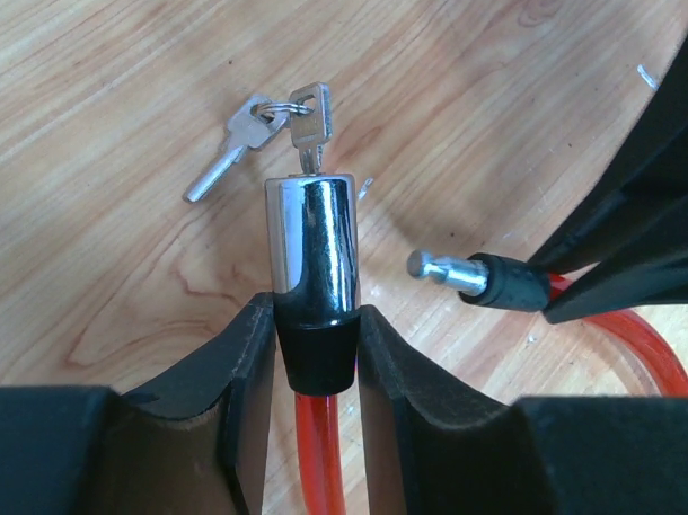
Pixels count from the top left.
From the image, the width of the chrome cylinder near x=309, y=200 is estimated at 23 mm.
